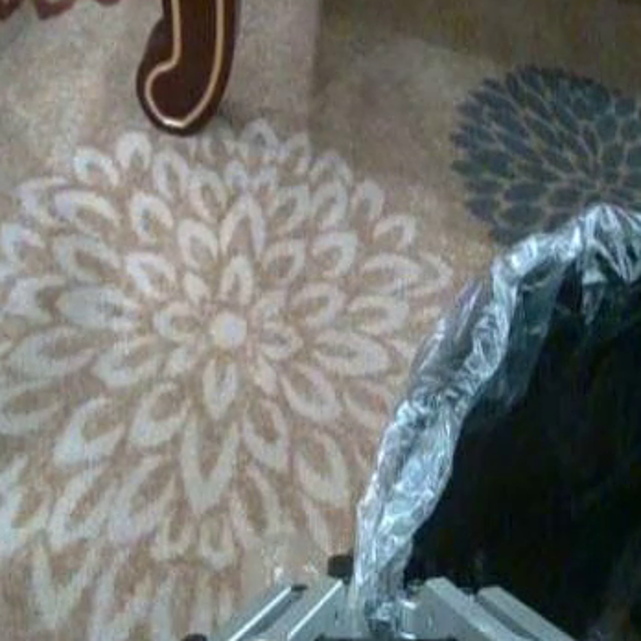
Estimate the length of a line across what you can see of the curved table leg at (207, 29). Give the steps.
Physical size ≈ 7.2 cm
Opposite edges: (158, 24), (236, 32)
Apparent size = √((236 - 158)² + (32 - 24)²) = 78 px
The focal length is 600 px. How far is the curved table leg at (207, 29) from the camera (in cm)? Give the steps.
Distance from the camera = focal length · physical size / apparent size = 600 · 7.2 / 78 = 55.4 cm
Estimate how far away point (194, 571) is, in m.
0.409
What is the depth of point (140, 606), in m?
0.391
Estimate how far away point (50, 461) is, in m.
0.425
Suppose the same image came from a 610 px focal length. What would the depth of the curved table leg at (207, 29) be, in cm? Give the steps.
Distance from the camera = focal length · physical size / apparent size = 610 · 7.2 / 78 = 56.3 cm
